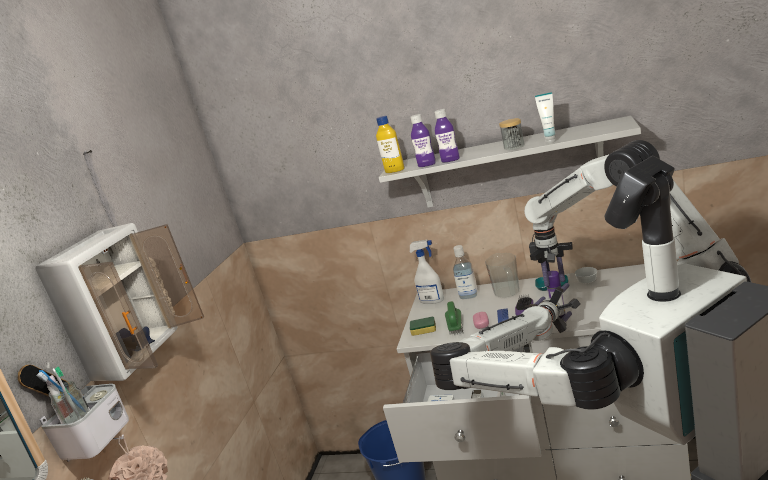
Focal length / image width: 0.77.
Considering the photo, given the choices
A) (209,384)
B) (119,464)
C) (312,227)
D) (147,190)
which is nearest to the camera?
(119,464)

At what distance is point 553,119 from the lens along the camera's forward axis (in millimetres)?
2005

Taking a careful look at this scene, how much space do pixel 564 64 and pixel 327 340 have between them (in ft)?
5.119

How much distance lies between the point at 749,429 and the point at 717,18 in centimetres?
137.1

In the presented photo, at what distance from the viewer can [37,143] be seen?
168.4cm

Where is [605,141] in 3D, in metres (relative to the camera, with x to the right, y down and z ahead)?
(0.802, -0.357, 2.156)

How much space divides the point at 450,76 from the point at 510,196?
1.683 feet

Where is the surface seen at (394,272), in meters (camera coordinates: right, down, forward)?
(0.045, 0.139, 2.551)

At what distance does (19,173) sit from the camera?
1613 mm

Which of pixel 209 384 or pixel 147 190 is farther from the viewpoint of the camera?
pixel 209 384

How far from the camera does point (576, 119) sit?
2149 millimetres

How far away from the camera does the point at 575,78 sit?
82.55 inches

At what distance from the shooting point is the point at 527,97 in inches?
84.93

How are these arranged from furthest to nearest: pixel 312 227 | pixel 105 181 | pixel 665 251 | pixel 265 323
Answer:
1. pixel 265 323
2. pixel 312 227
3. pixel 105 181
4. pixel 665 251

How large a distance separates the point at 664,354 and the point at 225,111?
1892 mm

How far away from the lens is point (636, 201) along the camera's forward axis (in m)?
1.221

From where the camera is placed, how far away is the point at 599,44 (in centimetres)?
203.8

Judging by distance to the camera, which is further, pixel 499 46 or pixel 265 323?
pixel 265 323

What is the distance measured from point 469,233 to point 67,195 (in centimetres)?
143.9

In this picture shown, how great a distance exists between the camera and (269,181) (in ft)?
8.263

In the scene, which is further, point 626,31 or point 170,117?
point 170,117

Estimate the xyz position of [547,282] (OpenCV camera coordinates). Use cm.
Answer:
(53.4, 13.9, 194.4)

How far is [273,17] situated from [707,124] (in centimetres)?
160.9
